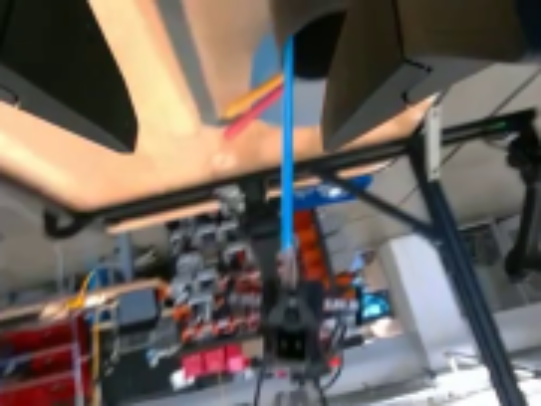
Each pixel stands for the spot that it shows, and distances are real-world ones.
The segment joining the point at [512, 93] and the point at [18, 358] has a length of five hundred seventy-seven centimetres.
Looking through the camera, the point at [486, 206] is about five hundred twenty-four centimetres away.
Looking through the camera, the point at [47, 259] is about three hundred seventy-five centimetres away.
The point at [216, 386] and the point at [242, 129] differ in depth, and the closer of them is the point at [242, 129].
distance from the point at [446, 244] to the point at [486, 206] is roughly five hundred twenty-nine centimetres
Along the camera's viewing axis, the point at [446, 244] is seventy-two centimetres out.
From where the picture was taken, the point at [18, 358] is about four hundred thirty-five centimetres away.
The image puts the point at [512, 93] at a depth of two hundred sixty-seven centimetres.
